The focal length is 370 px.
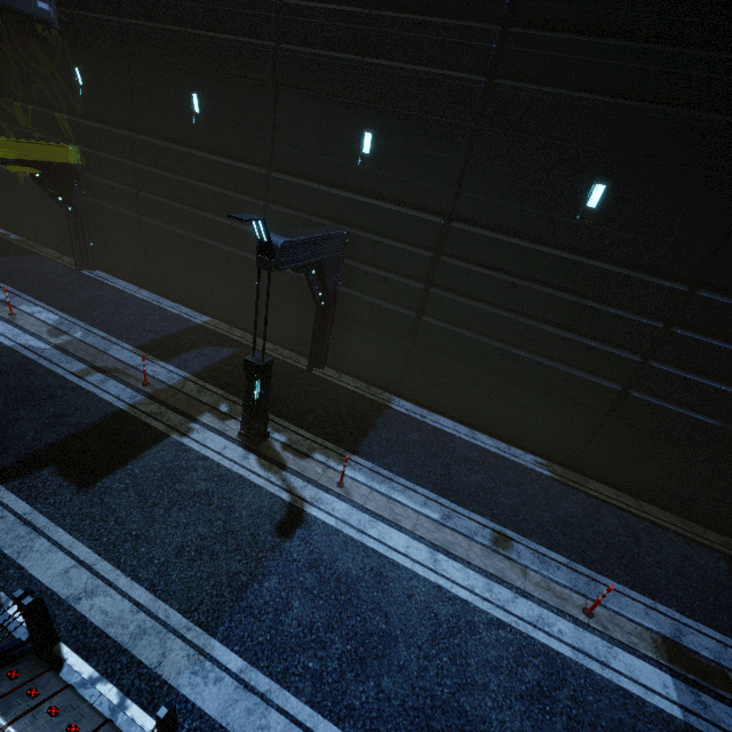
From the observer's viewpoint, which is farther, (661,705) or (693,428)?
(693,428)

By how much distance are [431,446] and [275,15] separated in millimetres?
12662

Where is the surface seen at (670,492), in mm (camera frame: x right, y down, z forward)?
(8771, 3637, 10531)

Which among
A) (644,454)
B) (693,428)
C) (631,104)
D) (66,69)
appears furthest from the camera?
(66,69)

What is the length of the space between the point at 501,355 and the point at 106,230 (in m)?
17.0

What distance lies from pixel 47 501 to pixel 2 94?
1896 centimetres

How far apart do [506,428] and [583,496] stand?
278 cm

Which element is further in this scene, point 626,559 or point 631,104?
point 626,559

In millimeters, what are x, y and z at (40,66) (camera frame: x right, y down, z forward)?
(-12377, -11377, 13922)

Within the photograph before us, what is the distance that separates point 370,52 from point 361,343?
8.00 m

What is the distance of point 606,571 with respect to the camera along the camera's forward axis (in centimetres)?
842

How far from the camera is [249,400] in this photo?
9234 mm

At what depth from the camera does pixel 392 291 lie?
37.4 ft

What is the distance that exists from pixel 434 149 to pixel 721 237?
6866 millimetres

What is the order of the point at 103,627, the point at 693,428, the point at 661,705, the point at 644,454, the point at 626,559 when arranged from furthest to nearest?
the point at 644,454
the point at 693,428
the point at 626,559
the point at 661,705
the point at 103,627

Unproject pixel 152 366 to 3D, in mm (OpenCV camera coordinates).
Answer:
(-6684, 18, 11469)

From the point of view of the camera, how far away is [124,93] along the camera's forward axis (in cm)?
1287

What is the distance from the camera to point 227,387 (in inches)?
447

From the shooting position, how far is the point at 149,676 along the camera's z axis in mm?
5246

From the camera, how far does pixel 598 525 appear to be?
959cm

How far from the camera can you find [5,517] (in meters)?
6.70

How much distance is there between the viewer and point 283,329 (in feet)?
46.0

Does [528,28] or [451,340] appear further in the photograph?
[451,340]
